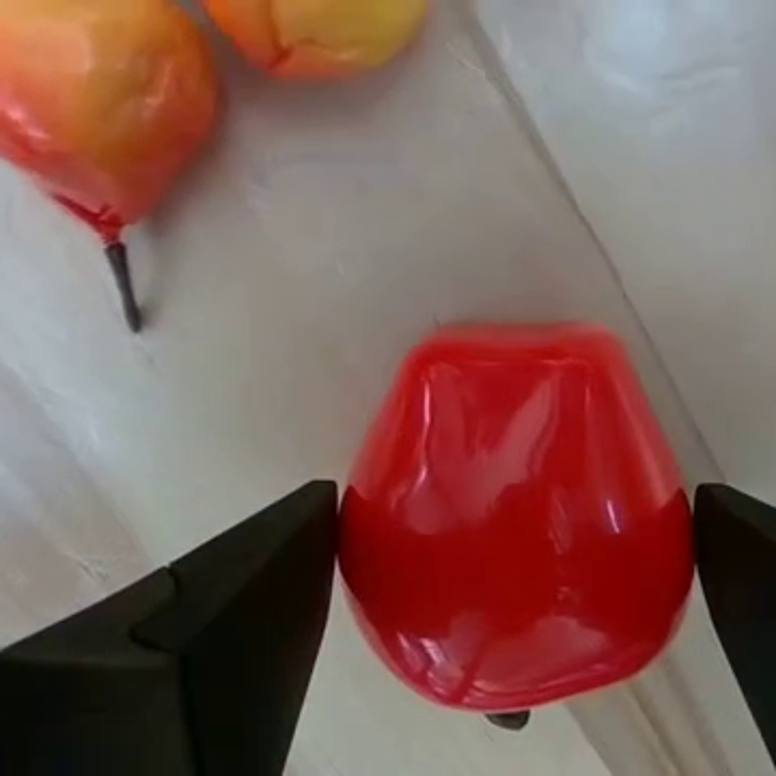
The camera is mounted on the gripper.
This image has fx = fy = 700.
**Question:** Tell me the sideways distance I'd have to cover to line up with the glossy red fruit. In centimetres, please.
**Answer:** left 0.2 cm

